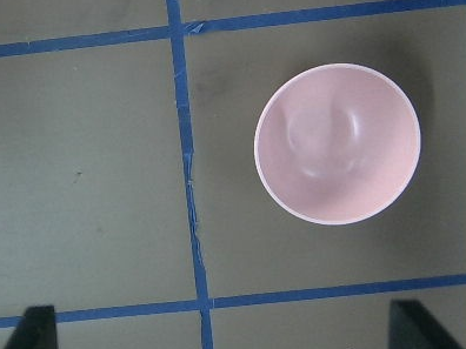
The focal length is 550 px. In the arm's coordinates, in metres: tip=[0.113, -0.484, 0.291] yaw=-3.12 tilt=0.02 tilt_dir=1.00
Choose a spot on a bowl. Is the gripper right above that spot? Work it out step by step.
Bowl: pixel (337, 134)
Where the gripper would land: (200, 147)
Gap right in the image ≈ 0.109 m
Gap up in the image ≈ 0.009 m
Image right, in the arm's axes = (cos(yaw), sin(yaw)) = (cos(-3.12), sin(-3.12)) = (-1.000, -0.022)
Image up, in the arm's axes = (-sin(yaw), cos(yaw)) = (0.022, -1.000)
Move = gap right × image right + gap up × image up = 0.109 × (-1.000, -0.022) + 0.009 × (0.022, -1.000) = (-0.109, -0.011) m
Goal = tip + move = (0.113, -0.484) + (-0.109, -0.011) = (0.004, -0.495) m
Length of the move = √((-0.109)² + (-0.011)²) = 0.110 m
Lined up (within 0.02 m)? 0.110 ≥ 0.02, so no
